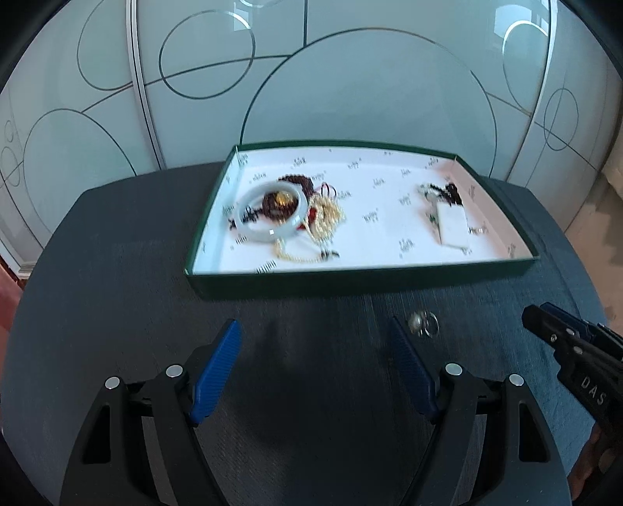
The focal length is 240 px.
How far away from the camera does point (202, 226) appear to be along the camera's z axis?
7.03 inches

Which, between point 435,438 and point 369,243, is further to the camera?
point 369,243

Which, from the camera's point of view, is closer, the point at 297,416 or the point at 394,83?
the point at 297,416

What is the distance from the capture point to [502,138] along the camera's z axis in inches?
12.57

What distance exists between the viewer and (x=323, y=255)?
0.662 feet

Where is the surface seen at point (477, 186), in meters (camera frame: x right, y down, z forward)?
(0.229, -0.103, 0.265)

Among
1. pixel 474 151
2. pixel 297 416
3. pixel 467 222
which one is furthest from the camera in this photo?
pixel 474 151

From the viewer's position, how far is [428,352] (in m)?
0.082

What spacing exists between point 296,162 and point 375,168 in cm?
10.8

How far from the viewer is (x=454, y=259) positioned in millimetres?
206

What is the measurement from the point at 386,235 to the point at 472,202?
17.3 cm

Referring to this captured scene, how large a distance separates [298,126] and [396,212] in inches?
8.16

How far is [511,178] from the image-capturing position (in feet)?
1.276

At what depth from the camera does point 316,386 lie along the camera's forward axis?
13.5 centimetres

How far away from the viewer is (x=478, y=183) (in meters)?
0.262

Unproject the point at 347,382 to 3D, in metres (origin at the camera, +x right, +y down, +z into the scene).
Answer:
(0.022, 0.078, 0.137)

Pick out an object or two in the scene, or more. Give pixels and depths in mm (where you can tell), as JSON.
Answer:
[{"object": "dark bench", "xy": [117, 280], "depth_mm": 177}, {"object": "ring", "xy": [423, 322]}]

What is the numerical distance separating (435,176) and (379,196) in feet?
0.408
